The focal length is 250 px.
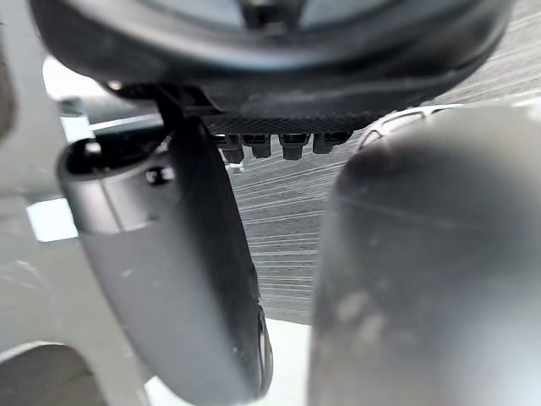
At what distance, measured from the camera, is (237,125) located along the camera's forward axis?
0.280 ft

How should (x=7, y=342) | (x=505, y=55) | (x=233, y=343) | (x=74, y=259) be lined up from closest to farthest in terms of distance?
(x=233, y=343)
(x=7, y=342)
(x=74, y=259)
(x=505, y=55)

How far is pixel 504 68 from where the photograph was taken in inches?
18.37

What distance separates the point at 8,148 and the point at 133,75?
0.449ft

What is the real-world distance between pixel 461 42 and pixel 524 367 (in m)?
0.168

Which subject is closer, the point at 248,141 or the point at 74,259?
the point at 248,141

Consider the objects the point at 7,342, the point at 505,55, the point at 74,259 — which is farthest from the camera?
the point at 505,55

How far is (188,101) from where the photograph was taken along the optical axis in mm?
61

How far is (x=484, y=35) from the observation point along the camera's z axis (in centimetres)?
5.2

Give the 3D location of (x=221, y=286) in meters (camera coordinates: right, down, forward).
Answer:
(-0.014, 0.020, 0.064)

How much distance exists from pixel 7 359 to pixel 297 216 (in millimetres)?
683

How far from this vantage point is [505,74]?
0.468 metres

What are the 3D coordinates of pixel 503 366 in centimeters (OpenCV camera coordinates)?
(11.9, 8.4, 12.9)

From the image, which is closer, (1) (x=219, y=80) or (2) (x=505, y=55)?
(1) (x=219, y=80)

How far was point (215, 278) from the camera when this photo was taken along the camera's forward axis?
0.062 metres

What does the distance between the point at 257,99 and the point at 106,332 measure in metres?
0.176

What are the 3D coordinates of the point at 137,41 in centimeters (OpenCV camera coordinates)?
(-2.2, -2.7, 4.1)

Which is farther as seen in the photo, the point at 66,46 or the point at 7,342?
the point at 7,342

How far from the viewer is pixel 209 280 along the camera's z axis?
0.060 m

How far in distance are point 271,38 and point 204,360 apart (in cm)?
7.7

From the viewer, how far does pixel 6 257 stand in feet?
0.387

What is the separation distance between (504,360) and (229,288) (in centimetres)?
15.8

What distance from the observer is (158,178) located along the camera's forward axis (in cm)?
4.7
